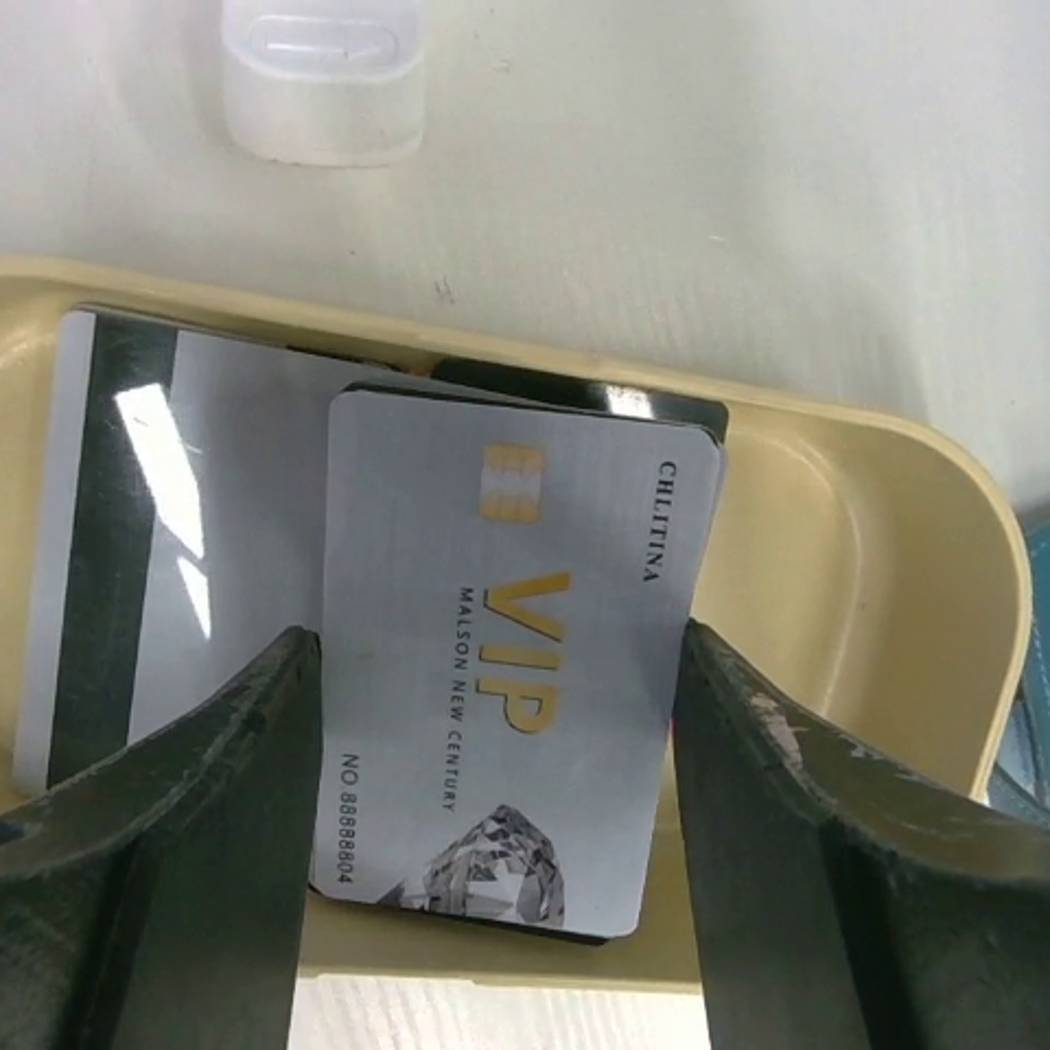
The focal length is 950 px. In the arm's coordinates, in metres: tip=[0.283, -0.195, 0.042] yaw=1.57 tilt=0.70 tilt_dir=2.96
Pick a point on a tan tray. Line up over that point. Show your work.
Tan tray: at (862, 589)
Where the gripper would land: (501, 646)
Gap right in the picture ≈ 0.079 m
Gap up in the picture ≈ -0.003 m
Picture right, in the arm's axes = (cos(yaw), sin(yaw)) = (cos(1.57), sin(1.57)) = (0.001, 1.000)
Picture up, in the arm's axes = (-sin(yaw), cos(yaw)) = (-1.000, 0.001)
Move = gap right · picture right + gap up · picture up = 0.079 · (0.001, 1.000) + (-0.003) · (-1.000, 0.001) = (0.003, 0.079) m
New position = tip + move = (0.283, -0.195) + (0.003, 0.079) = (0.286, -0.116) m
Distance to move = √(0.003² + 0.079²) = 0.079 m
Lined up before the move (within 0.02 m)? 0.079 ≥ 0.02, so no
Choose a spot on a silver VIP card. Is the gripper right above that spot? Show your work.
Silver VIP card: at (515, 512)
Where the gripper would land: (501, 646)
Gap right in the picture ≈ 0.000 m
Gap up in the picture ≈ 0.023 m
Picture right, in the arm's axes = (cos(yaw), sin(yaw)) = (cos(1.57), sin(1.57)) = (0.001, 1.000)
Picture up, in the arm's axes = (-sin(yaw), cos(yaw)) = (-1.000, 0.001)
Move = gap right · picture right + gap up · picture up = 0.000 · (0.001, 1.000) + 0.023 · (-1.000, 0.001) = (-0.023, 0.000) m
New position = tip + move = (0.283, -0.195) + (-0.023, 0.000) = (0.260, -0.195) m
Distance to move = √((-0.023)² + 0.000²) = 0.023 m
Lined up (within 0.02 m)? 0.023 ≥ 0.02, so no
